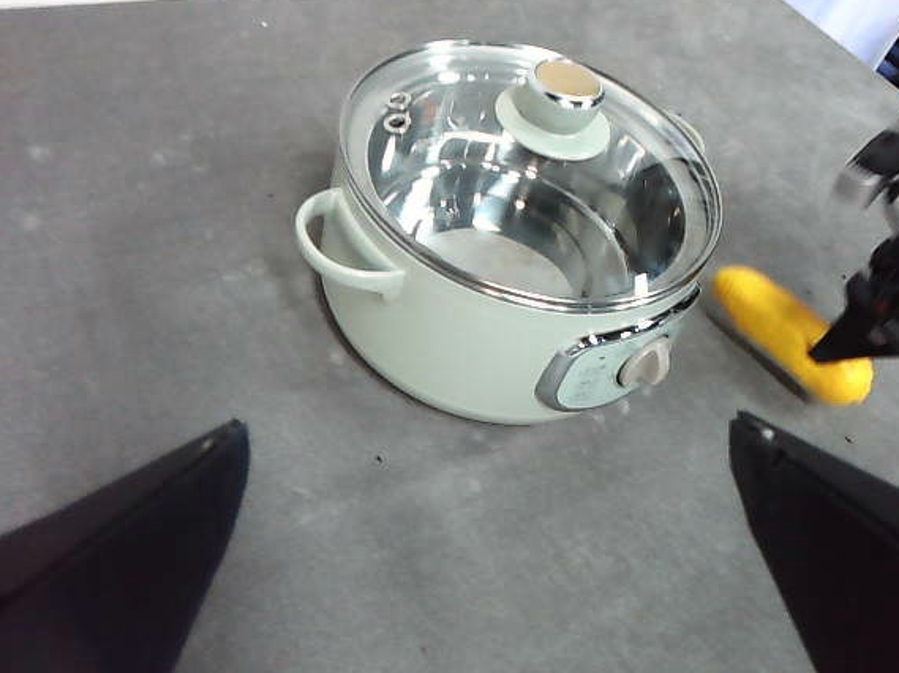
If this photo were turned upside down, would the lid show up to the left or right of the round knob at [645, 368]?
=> Right
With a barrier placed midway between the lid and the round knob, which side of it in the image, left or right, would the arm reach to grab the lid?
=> Left
